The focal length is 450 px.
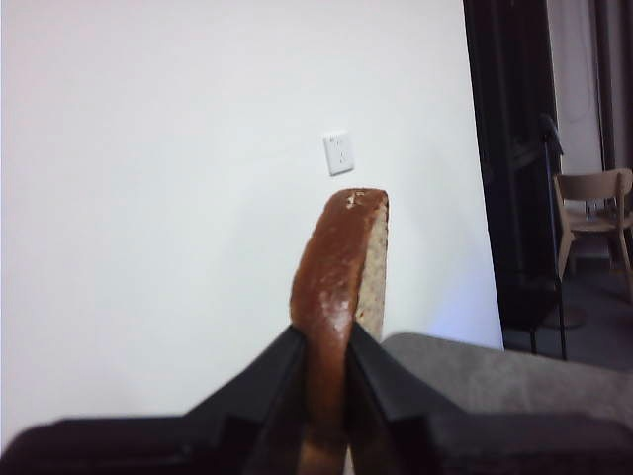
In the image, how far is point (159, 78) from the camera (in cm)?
72.6

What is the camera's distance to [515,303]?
235.1 cm

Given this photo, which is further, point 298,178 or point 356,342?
point 298,178

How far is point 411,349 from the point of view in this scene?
1138 mm

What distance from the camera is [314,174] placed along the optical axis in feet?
3.238

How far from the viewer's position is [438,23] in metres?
1.311

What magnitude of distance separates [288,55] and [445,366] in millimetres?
764

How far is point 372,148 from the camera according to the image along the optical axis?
3.706ft

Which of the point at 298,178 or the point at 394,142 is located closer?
the point at 298,178

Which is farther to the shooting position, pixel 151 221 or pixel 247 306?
pixel 247 306

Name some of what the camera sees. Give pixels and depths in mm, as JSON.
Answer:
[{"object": "white wall socket", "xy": [338, 152], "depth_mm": 1038}]

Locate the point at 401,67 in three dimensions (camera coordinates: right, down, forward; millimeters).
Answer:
(204, -451, 1191)

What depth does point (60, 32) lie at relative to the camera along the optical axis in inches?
24.58

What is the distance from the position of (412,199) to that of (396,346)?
412 mm

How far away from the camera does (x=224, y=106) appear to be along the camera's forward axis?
0.813 metres

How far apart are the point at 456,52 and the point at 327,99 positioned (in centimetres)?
61.9

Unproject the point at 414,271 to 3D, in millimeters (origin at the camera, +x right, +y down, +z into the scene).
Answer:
(265, 98, 1305)

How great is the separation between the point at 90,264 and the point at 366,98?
2.402 feet
